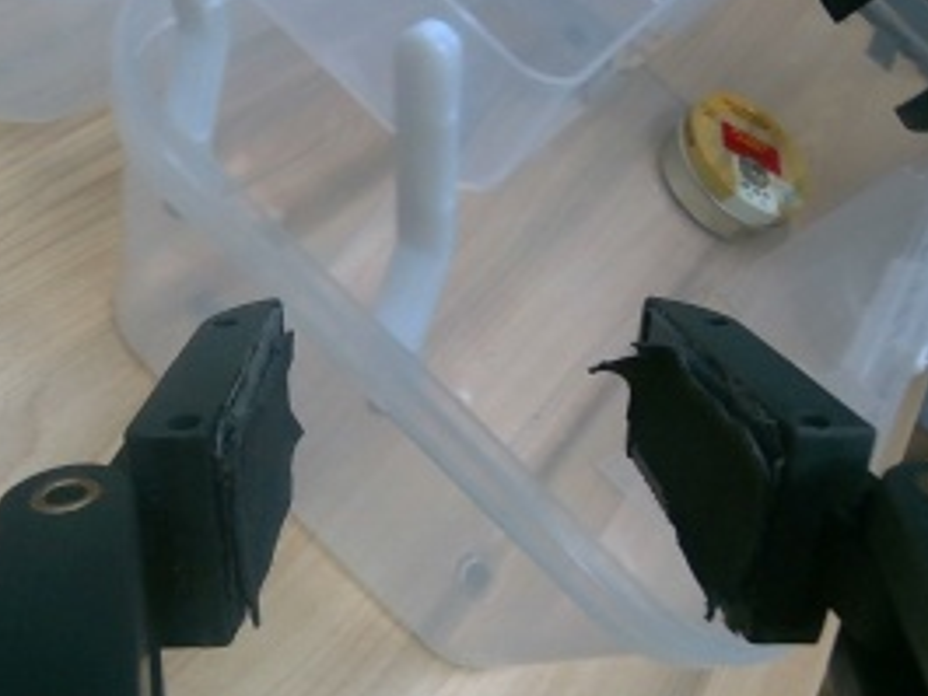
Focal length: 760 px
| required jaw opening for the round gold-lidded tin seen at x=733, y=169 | 6cm |
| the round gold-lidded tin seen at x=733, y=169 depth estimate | 34cm |
